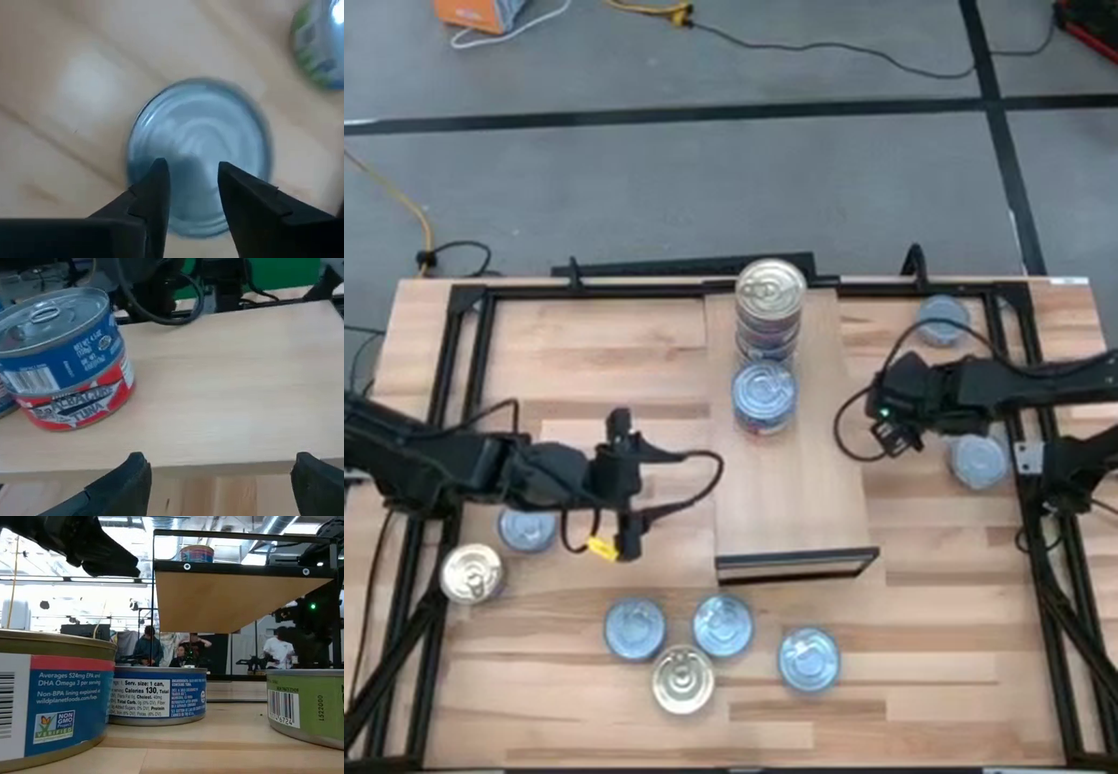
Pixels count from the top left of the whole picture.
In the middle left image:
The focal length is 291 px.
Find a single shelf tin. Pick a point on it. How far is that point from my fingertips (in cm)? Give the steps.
Where the fingertips would meet: pixel (220, 468), depth ≈ 11.0 cm
Single shelf tin: pixel (57, 356), depth ≈ 15.3 cm
Ahead = object depth − fingertip depth = 15.3 − 11.0 = 4.3 cm
Right of the fingertips ≈ -8.2 cm
Down from the fingertips ≈ -5.2 cm
Straight-line distance = √(ahead² + right² + down²) = √(4.3² + (-8.2)² + (-5.2)²) = 10.6 cm
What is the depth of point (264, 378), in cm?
20.1
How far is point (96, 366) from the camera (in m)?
0.166
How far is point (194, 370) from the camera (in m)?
0.221
